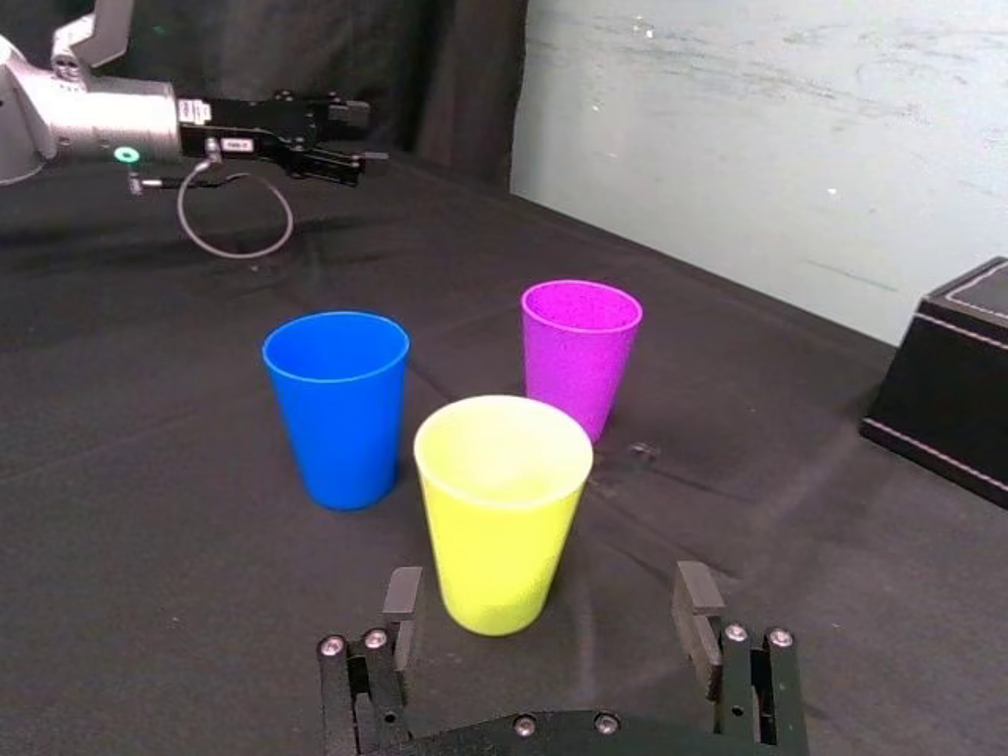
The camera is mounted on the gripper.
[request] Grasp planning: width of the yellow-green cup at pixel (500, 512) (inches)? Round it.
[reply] It measures about 2 in.
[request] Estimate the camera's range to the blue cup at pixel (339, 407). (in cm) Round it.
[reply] 26 cm from the camera.
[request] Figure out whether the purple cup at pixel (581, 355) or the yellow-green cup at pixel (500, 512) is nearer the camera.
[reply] the yellow-green cup
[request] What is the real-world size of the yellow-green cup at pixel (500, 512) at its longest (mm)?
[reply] around 93 mm
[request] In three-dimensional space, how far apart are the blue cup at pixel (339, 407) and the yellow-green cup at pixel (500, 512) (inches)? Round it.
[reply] roughly 4 in
